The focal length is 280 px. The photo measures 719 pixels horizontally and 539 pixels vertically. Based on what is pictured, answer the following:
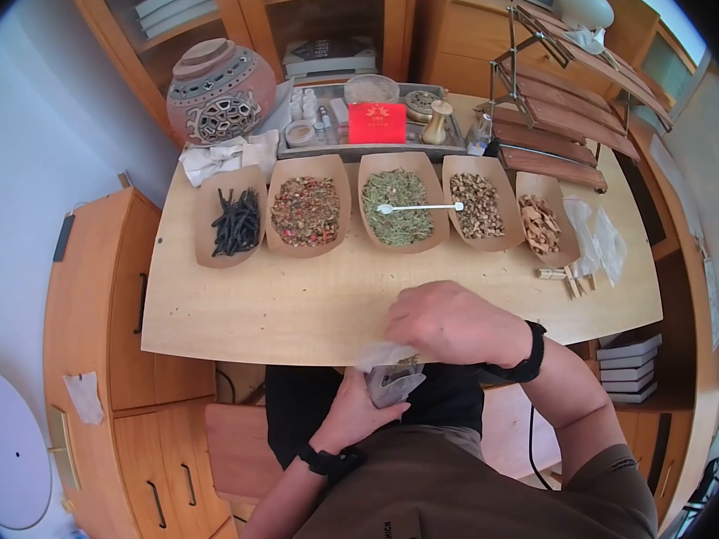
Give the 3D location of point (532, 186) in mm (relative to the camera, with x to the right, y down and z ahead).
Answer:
(312, -149, 420)

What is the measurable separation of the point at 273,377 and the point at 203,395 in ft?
1.642

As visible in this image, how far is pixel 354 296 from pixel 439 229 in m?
0.151

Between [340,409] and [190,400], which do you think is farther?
[190,400]

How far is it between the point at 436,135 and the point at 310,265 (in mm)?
298

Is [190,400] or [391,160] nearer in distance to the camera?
[391,160]

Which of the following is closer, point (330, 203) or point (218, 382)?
point (330, 203)

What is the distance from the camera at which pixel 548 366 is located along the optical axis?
0.236 meters

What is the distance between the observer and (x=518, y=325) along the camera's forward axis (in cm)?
25.1

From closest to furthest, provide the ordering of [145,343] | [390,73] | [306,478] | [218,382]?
[306,478], [145,343], [390,73], [218,382]

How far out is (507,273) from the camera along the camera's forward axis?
391 millimetres

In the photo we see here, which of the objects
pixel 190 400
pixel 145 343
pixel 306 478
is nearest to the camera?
pixel 306 478

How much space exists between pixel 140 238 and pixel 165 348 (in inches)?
17.09

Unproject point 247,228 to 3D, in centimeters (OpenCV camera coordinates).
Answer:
(-16.8, -6.3, 40.0)

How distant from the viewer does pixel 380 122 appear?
416 mm

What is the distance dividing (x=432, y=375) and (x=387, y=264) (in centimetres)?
22.5

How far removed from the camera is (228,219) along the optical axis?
1.259 feet

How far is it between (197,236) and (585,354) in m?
1.219

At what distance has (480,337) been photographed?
242 millimetres

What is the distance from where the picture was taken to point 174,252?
1.309ft

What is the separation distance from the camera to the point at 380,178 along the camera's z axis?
16.39 inches

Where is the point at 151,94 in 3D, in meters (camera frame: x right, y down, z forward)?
(-0.582, -0.512, 0.519)

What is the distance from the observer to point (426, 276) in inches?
15.54
